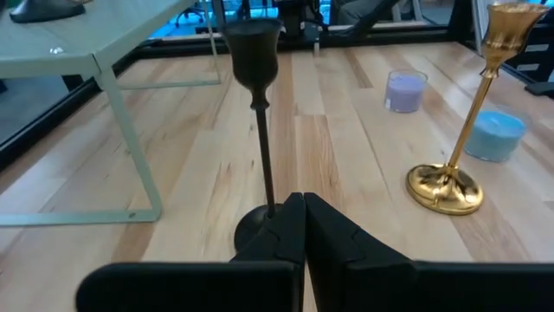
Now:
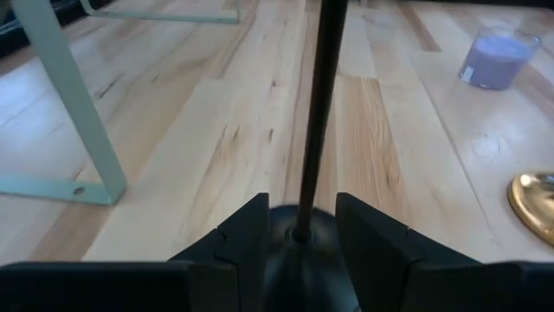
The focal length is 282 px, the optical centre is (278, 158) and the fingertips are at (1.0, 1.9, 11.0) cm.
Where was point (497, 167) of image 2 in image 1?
[401, 165]
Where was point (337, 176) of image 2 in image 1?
[297, 186]
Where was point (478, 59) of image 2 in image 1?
[392, 93]
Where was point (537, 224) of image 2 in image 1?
[421, 199]
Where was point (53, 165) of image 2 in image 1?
[110, 202]
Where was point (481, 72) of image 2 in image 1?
[396, 102]
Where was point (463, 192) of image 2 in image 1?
[378, 184]
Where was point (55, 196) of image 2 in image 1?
[119, 220]
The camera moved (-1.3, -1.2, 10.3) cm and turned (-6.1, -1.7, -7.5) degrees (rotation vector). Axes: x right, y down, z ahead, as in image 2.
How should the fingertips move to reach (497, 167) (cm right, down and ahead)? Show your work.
In image 1: (401, 165)
Lens distortion: small
With the camera's turn undone = (401, 165) rotated by (6.1, 1.7, 7.5) degrees = (411, 152)
Parallax in x = 411 - 497 = -86 px
Pixels from centre = 411 - 278 = 133 px
Depth = (focal length * move right - pixels from centre * move ahead) / parallax = (282 * (-1.3) - 133 * 10.3) / (-86) = (-366.6 - 1369.9) / (-86) = -1736.5 / (-86) = 20.2 cm
Right of the camera: about 15.9 cm
Down from the camera: about 0.6 cm
Offset = (right, down, depth) - fingertips = (15.9, 0.6, 20.2) - (1.0, 1.9, 11.0) = (14.9, -1.3, 9.2) cm
Would the fingertips close on that exact spot? no
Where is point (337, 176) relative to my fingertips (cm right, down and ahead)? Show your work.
In image 1: (297, 186)
Lens distortion: small
With the camera's turn undone = (297, 186) rotated by (6.1, 1.7, 7.5) degrees = (303, 159)
Parallax in x = 303 - 337 = -34 px
Pixels from centre = 303 - 278 = 25 px
Depth = (focal length * move right - pixels from centre * move ahead) / parallax = (282 * (-1.3) - 25 * 10.3) / (-34) = (-366.6 - 257.5) / (-34) = -624.1 / (-34) = 18.4 cm
Right of the camera = (x - centre x) * depth / focal length = (337 - 278) * 18.4 / 282 = 3.8 cm
Down from the camera = (y - centre y) * depth / focal length = (176 - 158) * 18.4 / 282 = 1.2 cm
Offset = (right, down, depth) - fingertips = (3.8, 1.2, 18.4) - (1.0, 1.9, 11.0) = (2.8, -0.7, 7.4) cm
Would the fingertips close on that exact spot? no
